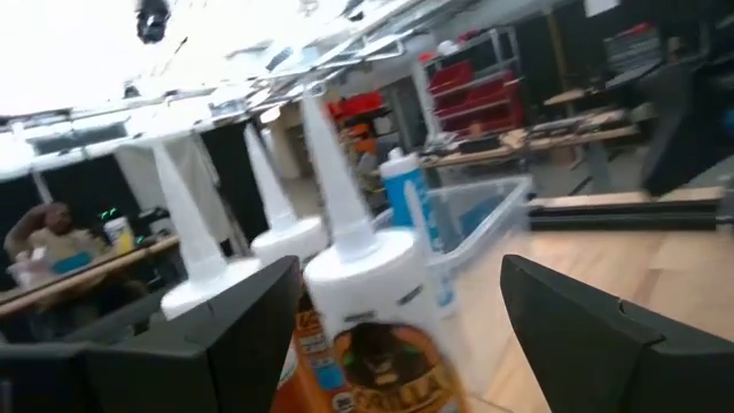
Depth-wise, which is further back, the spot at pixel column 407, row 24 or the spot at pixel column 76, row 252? spot at pixel column 407, row 24
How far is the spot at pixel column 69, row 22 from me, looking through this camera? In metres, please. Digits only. 3.41
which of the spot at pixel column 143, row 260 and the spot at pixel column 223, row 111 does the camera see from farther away spot at pixel column 223, row 111
